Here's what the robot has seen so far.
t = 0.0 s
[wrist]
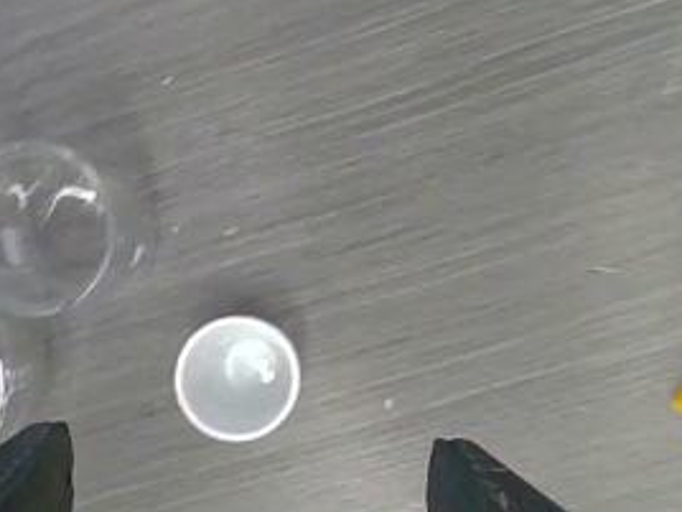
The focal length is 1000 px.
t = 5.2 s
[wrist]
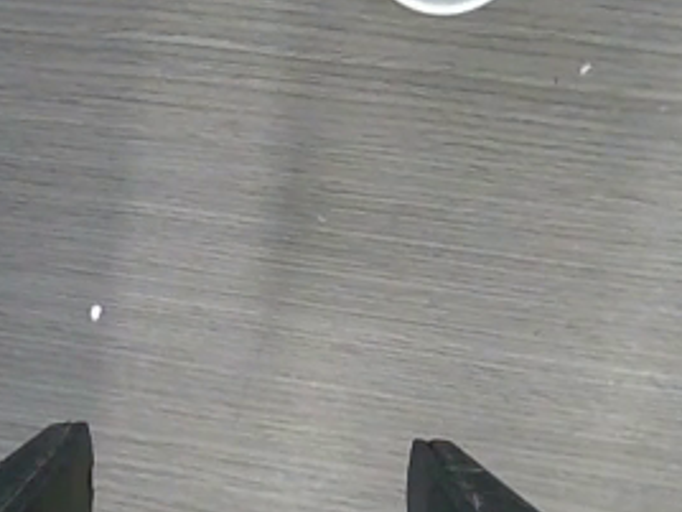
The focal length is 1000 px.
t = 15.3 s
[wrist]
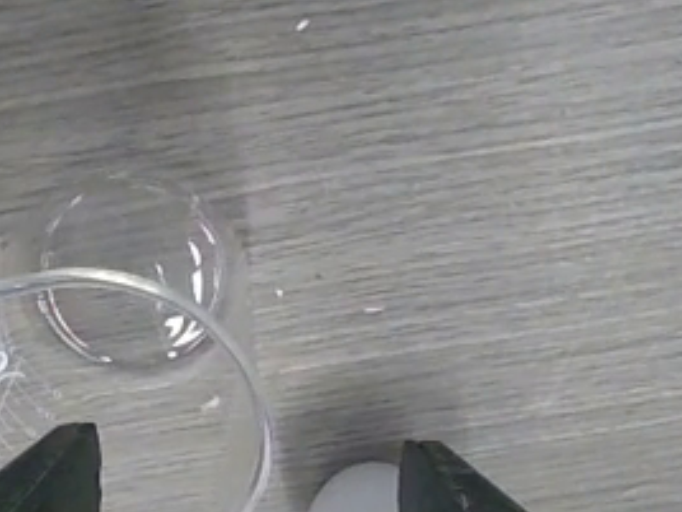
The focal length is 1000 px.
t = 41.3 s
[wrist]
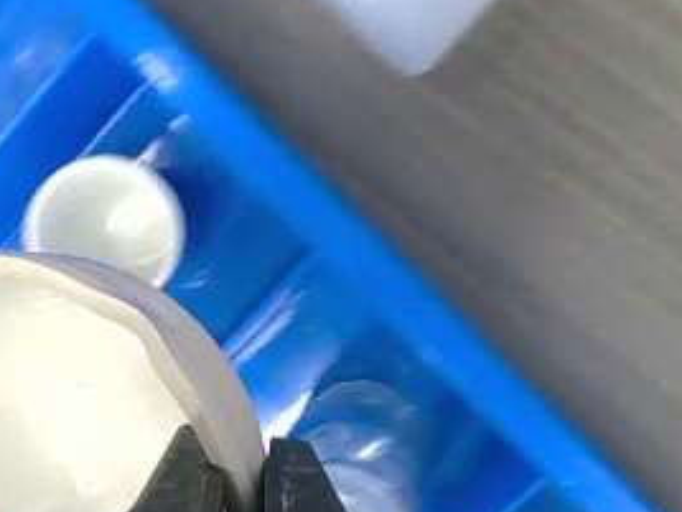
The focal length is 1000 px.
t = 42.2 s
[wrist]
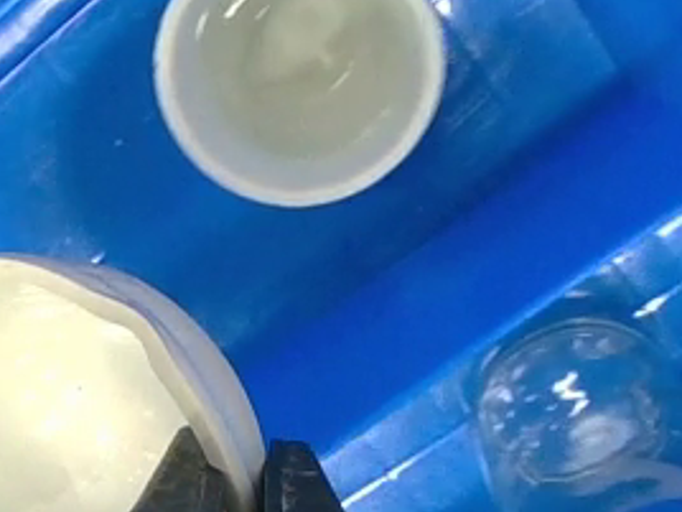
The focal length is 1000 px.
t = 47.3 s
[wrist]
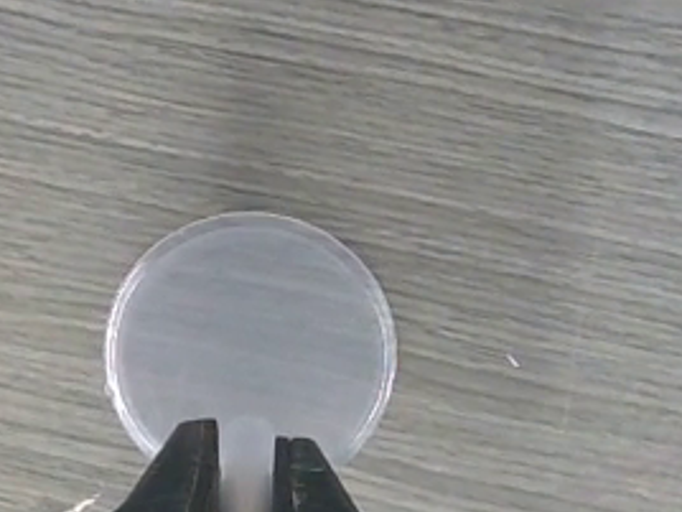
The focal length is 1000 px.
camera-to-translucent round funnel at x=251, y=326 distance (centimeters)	21
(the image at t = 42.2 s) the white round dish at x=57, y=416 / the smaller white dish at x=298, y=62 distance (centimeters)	7
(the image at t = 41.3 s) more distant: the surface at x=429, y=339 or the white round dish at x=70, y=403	surface at x=429, y=339
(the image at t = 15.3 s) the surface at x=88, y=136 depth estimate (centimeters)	21
